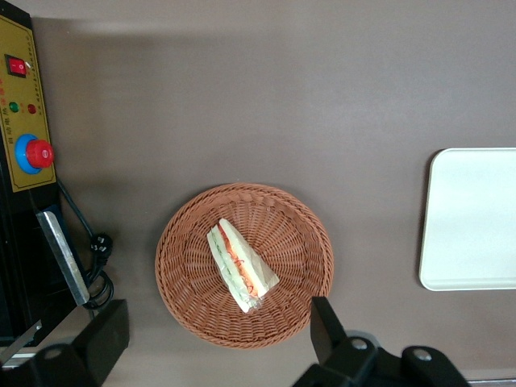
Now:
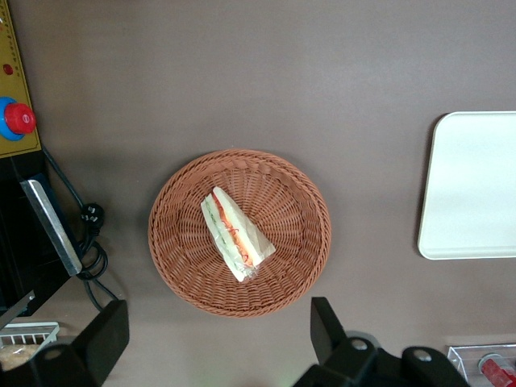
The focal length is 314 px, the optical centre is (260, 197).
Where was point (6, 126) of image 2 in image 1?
[27, 161]
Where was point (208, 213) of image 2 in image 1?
[214, 244]
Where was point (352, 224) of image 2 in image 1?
[354, 255]
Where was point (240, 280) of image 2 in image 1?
[245, 310]
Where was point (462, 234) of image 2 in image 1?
[462, 265]
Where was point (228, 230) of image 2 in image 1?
[234, 261]
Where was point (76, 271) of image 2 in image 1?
[84, 300]
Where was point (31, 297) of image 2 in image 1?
[38, 327]
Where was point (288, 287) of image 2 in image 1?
[291, 318]
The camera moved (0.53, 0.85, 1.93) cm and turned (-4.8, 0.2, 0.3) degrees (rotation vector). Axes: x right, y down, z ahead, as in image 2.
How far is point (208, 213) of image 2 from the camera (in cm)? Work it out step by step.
In image 1: (214, 244)
Lens distortion: small
Without the rotation = (214, 244) rotated by (4.8, -0.2, -0.3) degrees = (213, 218)
Shift in x = 213 − 208 = 5 px, too small to triangulate
Depth ≈ 49.6 cm
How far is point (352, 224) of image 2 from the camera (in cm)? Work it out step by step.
In image 1: (354, 255)
Lens distortion: small
Without the rotation = (354, 255) rotated by (4.8, -0.2, -0.3) degrees = (352, 228)
Shift in y = 228 − 224 = 4 px, too small to triangulate
Depth ≈ 56.4 cm
